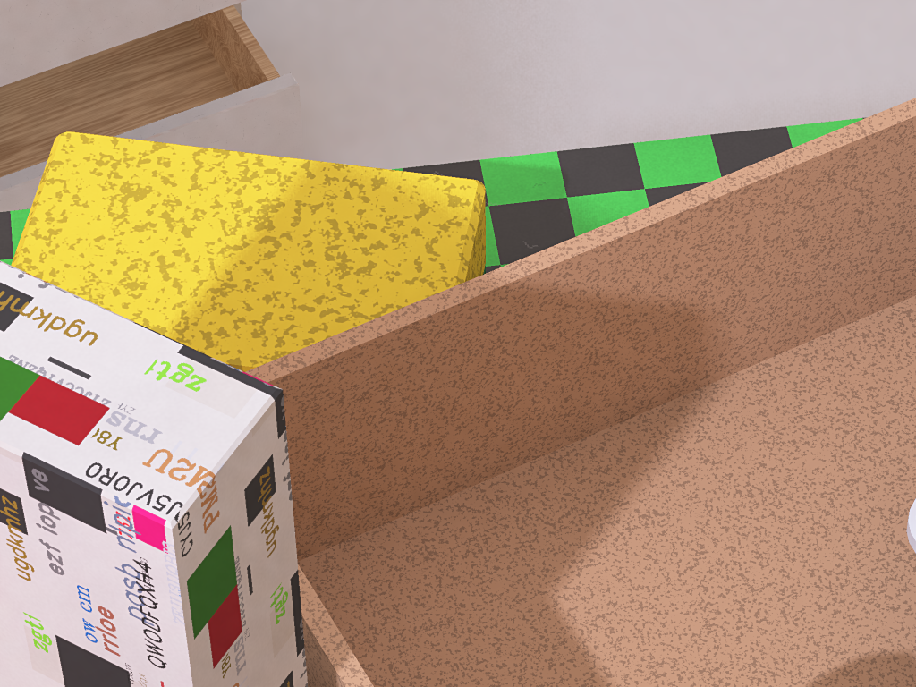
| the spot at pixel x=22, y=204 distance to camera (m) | 1.91 |
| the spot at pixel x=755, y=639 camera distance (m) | 0.77 |
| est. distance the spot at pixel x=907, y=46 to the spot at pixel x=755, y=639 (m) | 1.36 |
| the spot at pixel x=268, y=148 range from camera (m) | 1.97 |
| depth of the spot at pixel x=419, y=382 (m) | 0.76 |
